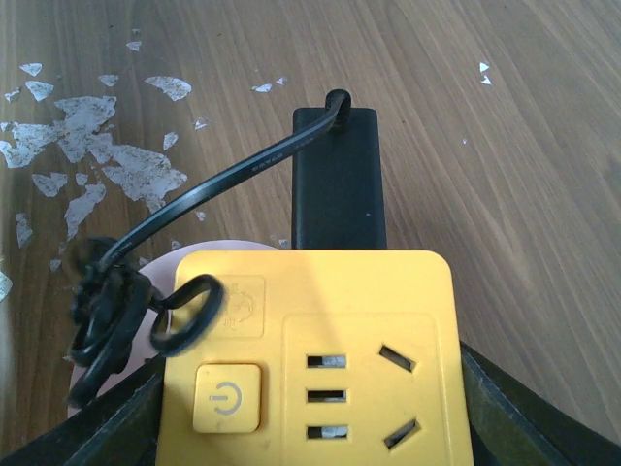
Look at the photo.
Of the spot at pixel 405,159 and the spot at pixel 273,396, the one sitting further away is the spot at pixel 405,159.
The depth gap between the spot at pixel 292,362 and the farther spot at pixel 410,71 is 0.139 metres.
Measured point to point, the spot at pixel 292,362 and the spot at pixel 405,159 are 0.143 metres apart.
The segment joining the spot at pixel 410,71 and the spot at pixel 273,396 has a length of 0.196 metres.
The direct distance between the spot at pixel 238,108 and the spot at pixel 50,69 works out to 0.113 metres.
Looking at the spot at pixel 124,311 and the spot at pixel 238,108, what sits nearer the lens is the spot at pixel 124,311.
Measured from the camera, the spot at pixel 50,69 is 0.214 metres away.
